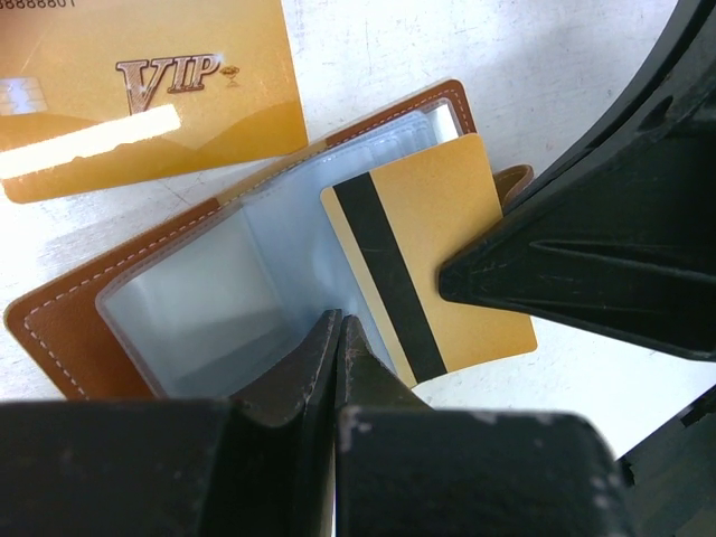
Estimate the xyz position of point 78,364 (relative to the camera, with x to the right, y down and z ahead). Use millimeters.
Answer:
(-81, 26, 127)

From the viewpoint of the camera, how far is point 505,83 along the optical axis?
0.572 feet

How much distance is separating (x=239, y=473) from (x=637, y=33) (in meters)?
0.250

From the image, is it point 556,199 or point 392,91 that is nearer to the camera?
point 556,199

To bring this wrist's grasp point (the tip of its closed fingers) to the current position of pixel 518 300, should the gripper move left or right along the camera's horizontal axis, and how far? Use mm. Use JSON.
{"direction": "right", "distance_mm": 57}

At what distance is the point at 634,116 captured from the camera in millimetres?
109

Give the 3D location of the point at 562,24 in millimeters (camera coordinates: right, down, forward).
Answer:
(86, -104, 181)

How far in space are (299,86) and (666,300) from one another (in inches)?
4.95

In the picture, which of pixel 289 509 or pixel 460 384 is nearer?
pixel 289 509

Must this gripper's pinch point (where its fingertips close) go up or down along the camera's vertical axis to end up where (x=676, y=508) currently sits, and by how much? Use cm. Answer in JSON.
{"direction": "down", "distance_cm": 14.6}

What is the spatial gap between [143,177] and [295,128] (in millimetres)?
49

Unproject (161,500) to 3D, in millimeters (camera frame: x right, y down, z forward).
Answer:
(-13, 15, 29)

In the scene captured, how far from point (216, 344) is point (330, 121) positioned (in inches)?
3.21

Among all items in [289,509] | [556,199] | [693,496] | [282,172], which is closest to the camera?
[289,509]

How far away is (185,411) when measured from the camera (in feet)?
0.109

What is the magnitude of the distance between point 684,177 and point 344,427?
0.373 feet

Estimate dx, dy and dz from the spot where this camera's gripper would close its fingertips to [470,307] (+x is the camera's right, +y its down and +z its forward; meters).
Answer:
(0.046, -0.005, 0.007)

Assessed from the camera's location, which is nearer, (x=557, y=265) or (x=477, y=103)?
(x=557, y=265)

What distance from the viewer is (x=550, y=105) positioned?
0.613 feet

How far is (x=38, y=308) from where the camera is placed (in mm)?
120

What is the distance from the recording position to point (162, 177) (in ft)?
0.422

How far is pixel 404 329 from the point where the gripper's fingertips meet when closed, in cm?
2.6

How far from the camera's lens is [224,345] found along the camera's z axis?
0.138m

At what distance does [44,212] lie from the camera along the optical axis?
0.118 meters

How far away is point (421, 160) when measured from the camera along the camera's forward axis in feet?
0.448

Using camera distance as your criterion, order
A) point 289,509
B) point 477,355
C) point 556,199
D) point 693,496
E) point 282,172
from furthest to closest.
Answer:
point 693,496 > point 477,355 > point 282,172 > point 556,199 > point 289,509

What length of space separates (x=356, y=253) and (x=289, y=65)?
6.4 cm
